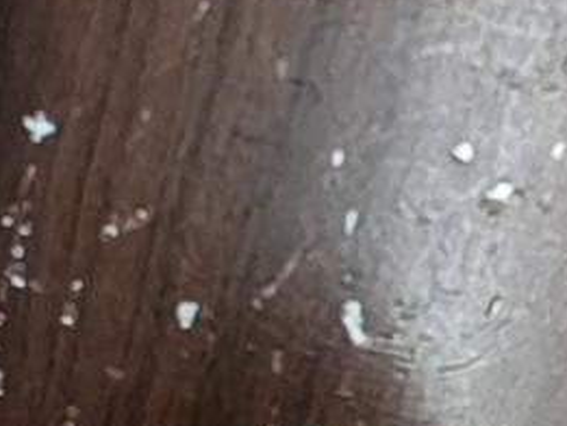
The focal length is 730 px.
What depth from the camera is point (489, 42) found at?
88mm

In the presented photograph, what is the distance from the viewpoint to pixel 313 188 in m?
0.09

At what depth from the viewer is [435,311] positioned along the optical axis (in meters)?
0.09

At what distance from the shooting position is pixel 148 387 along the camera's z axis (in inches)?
3.59

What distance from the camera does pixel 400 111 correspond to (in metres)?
0.09

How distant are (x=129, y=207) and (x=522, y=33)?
0.05 meters

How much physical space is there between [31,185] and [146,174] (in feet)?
0.05

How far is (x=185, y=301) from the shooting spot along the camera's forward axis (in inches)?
3.53

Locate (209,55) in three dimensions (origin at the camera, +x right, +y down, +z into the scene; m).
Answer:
(-0.009, -0.019, 0.085)

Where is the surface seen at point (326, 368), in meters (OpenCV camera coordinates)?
(0.006, 0.020, 0.093)

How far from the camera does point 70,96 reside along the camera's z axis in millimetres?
84

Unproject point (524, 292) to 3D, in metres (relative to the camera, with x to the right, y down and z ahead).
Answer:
(0.032, 0.011, 0.094)

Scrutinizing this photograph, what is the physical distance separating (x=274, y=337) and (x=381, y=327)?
0.045 ft

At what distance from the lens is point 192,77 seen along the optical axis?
0.279ft

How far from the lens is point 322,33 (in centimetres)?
8.6

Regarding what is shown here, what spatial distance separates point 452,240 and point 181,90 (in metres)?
0.04

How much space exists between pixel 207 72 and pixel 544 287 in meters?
0.05
